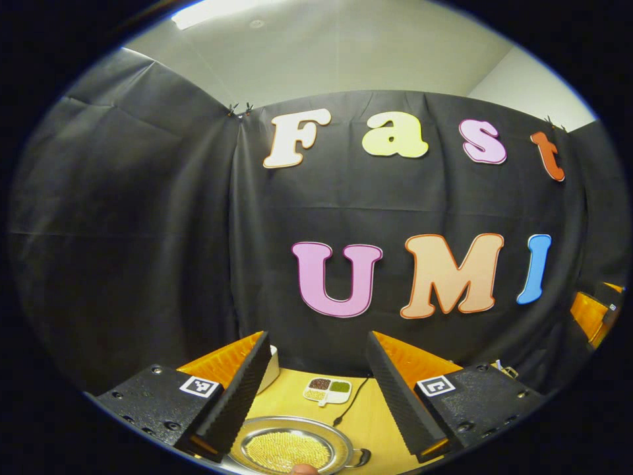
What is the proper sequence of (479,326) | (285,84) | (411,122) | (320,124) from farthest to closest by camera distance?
(285,84) → (320,124) → (411,122) → (479,326)

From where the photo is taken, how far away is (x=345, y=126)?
692 millimetres

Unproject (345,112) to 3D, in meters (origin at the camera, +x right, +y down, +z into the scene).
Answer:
(0.112, -0.567, 0.700)

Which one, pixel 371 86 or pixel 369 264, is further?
pixel 371 86

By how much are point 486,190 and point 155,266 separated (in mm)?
1046

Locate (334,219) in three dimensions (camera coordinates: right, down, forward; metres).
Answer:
(0.059, -0.067, 0.683)

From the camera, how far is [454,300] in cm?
52.7

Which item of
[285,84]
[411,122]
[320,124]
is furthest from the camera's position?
[285,84]

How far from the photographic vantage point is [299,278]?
0.714m

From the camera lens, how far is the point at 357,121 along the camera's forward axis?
679 millimetres

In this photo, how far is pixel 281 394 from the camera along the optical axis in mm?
517

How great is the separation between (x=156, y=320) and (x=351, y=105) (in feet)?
3.596

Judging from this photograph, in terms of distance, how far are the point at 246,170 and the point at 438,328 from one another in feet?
3.292

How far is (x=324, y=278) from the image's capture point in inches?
27.03

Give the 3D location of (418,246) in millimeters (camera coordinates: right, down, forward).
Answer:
(304, 29, 578)

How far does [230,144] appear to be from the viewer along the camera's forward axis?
82.6 centimetres

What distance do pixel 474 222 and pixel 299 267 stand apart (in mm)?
608

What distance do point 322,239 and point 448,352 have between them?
644 mm

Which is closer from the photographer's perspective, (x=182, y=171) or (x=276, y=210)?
(x=182, y=171)

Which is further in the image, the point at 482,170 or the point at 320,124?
the point at 320,124

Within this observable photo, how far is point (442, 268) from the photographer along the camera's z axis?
0.547 meters

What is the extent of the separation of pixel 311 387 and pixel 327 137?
3.376 ft

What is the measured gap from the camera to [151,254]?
1.500 feet
